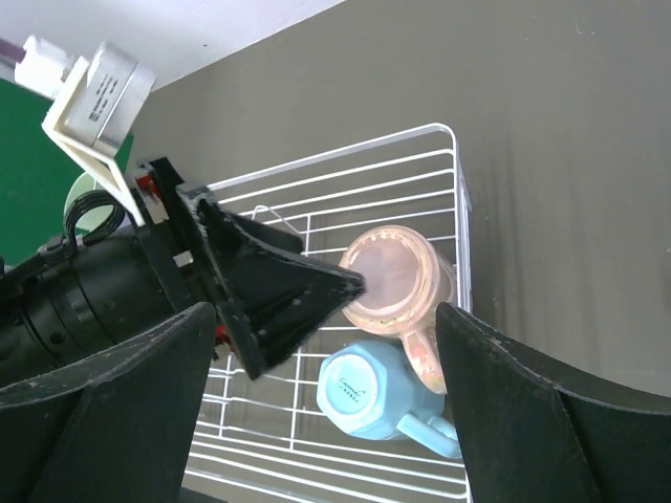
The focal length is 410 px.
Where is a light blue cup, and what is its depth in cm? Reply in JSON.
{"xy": [371, 393], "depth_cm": 29.0}
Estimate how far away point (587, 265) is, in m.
0.36
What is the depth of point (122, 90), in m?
0.17
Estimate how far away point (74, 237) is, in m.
0.20
